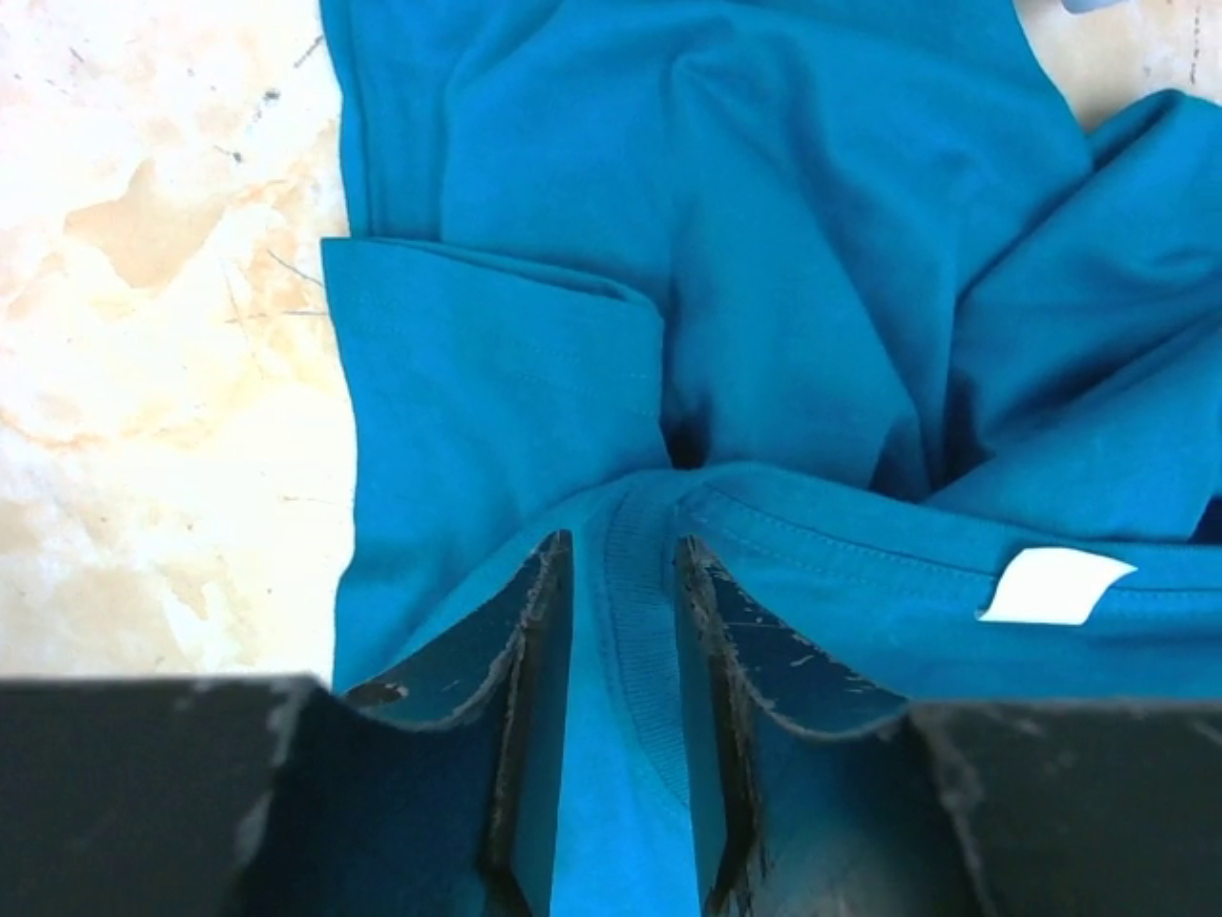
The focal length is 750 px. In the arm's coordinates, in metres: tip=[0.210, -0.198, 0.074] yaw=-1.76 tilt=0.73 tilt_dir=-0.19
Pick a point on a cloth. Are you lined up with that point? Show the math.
Cloth: pixel (787, 281)
Going straight down, the gripper lands at: (626, 543)
Error right in the image ≈ 0.038 m
Error up in the image ≈ 0.056 m
Image right, in the arm's axes = (cos(yaw), sin(yaw)) = (cos(-1.76), sin(-1.76)) = (-0.188, -0.982)
Image up, in the arm's axes = (-sin(yaw), cos(yaw)) = (0.982, -0.188)
Move = error right · image right + error up · image up = 0.038 · (-0.188, -0.982) + 0.056 · (0.982, -0.188) = (0.048, -0.048) m
Target = tip + move = (0.210, -0.198) + (0.048, -0.048) = (0.258, -0.246) m
Distance to move = √(0.048² + (-0.048)²) = 0.068 m
Lined up (within 0.02 m)? 0.068 ≥ 0.02, so no
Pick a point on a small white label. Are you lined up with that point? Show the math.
Small white label: pixel (1051, 583)
Going straight down, the gripper lands at: (626, 543)
Error right in the image ≈ 0.092 m
Error up in the image ≈ -0.010 m
Image right, in the arm's axes = (cos(yaw), sin(yaw)) = (cos(-1.76), sin(-1.76)) = (-0.188, -0.982)
Image up, in the arm's axes = (-sin(yaw), cos(yaw)) = (0.982, -0.188)
Move = error right · image right + error up · image up = 0.092 · (-0.188, -0.982) + (-0.010) · (0.982, -0.188) = (-0.027, -0.088) m
Target = tip + move = (0.210, -0.198) + (-0.027, -0.088) = (0.183, -0.286) m
Distance to move = √((-0.027)² + (-0.088)²) = 0.092 m
Lined up (within 0.02 m)? 0.092 ≥ 0.02, so no
